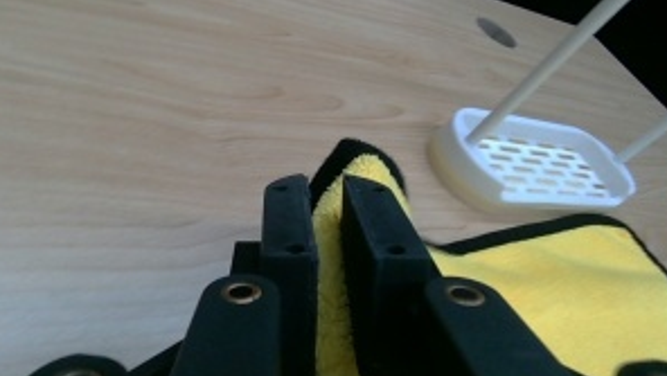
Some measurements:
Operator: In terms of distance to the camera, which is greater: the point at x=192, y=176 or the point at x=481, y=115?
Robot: the point at x=481, y=115
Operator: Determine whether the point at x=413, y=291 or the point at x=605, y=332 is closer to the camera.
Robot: the point at x=413, y=291
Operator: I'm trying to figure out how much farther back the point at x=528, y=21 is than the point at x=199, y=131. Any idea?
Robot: around 37.8 cm
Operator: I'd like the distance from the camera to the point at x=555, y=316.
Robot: around 24.9 cm
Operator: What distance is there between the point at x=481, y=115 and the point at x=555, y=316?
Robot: around 13.1 cm
